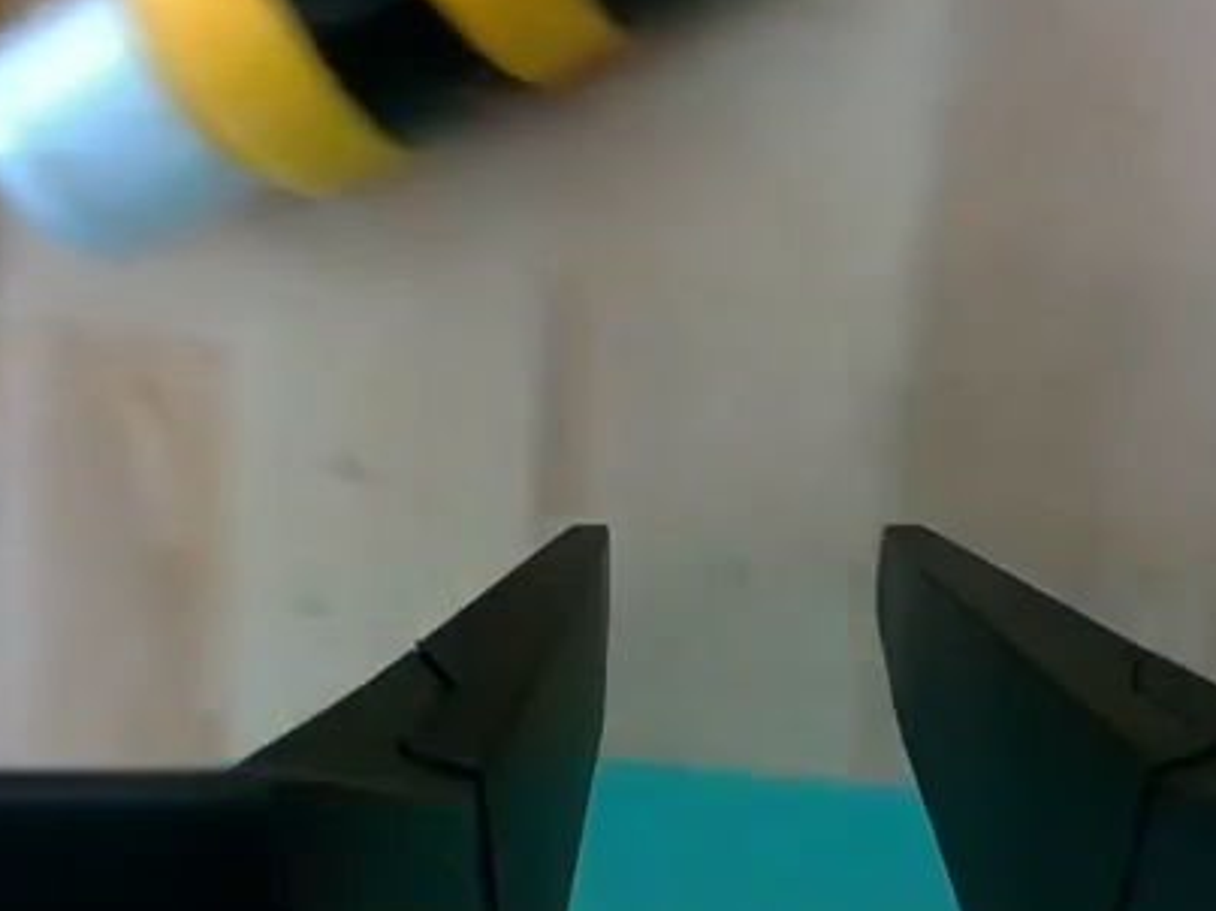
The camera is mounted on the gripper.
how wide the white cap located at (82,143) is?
2.6 cm
